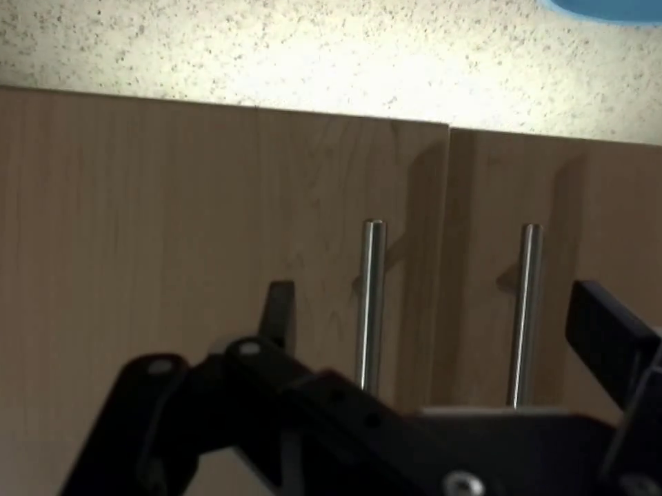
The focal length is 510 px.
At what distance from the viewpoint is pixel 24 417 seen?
266 millimetres

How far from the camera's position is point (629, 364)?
127mm

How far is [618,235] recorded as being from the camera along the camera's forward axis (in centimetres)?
31.0

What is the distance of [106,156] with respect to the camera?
25.5cm

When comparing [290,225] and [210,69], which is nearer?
[290,225]

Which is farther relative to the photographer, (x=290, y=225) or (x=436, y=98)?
(x=436, y=98)

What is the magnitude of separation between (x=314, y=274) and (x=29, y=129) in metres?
0.16

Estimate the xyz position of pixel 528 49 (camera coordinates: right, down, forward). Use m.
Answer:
(0.221, -0.222, 0.564)

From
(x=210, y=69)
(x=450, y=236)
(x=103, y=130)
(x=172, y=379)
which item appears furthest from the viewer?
(x=210, y=69)

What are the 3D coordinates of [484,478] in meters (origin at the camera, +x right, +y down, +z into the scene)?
(0.022, 0.032, 0.071)

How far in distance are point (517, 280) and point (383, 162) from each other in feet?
0.35

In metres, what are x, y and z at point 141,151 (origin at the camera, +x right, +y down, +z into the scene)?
(-0.095, -0.049, 0.257)

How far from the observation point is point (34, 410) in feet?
0.87

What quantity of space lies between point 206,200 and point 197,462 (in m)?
0.17

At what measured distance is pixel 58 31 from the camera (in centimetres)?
48.3

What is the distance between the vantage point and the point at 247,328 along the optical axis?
10.93 inches

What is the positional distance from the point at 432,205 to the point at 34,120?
209 mm

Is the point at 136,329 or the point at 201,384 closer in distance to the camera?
the point at 201,384

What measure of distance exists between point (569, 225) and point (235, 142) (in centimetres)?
20.2

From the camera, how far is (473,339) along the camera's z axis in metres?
0.30

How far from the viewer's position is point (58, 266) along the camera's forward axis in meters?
0.26

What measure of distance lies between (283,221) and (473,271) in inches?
4.56

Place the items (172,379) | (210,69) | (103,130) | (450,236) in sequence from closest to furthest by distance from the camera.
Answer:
1. (172,379)
2. (103,130)
3. (450,236)
4. (210,69)
